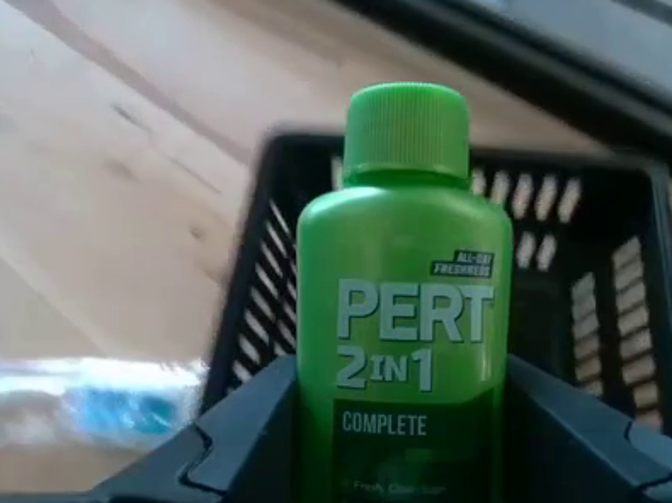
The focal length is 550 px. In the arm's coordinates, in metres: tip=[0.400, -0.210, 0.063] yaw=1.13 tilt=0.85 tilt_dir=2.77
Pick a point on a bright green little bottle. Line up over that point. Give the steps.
Bright green little bottle: at (400, 345)
Where the gripper would land: (402, 371)
Offset right in the picture ~ -0.001 m
Offset up in the picture ~ -0.005 m (measured in the arm's xy plane; from this camera angle, the point appears above the landing spot)
Picture right, in the arm's axes = (cos(yaw), sin(yaw)) = (cos(1.13), sin(1.13)) = (0.427, 0.904)
Picture up, in the arm's axes = (-sin(yaw), cos(yaw)) = (-0.904, 0.427)
Move = offset right * picture right + offset up * picture up = -0.001 * (0.427, 0.904) + (-0.005) * (-0.904, 0.427) = (0.004, -0.003) m
Goal = tip + move = (0.400, -0.210) + (0.004, -0.003) = (0.404, -0.213) m
Length of the move = sqrt(0.004**2 + (-0.003)**2) = 0.005 m
Lined up to begin with (within 0.02 m)? 0.005 < 0.02, so yes
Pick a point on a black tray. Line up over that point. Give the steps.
Black tray: at (594, 298)
Where the gripper would land: (402, 371)
Offset right in the picture ~ 0.059 m
Offset up in the picture ~ 0.038 m
Picture right, in the arm's axes = (cos(yaw), sin(yaw)) = (cos(1.13), sin(1.13)) = (0.427, 0.904)
Picture up, in the arm's axes = (-sin(yaw), cos(yaw)) = (-0.904, 0.427)
Move = offset right * picture right + offset up * picture up = 0.059 * (0.427, 0.904) + 0.038 * (-0.904, 0.427) = (-0.009, 0.070) m
Goal = tip + move = (0.400, -0.210) + (-0.009, 0.070) = (0.391, -0.140) m
Length of the move = sqrt((-0.009)**2 + 0.070**2) = 0.071 m
Lined up to begin with (within 0.02 m)? 0.071 >= 0.02, so no
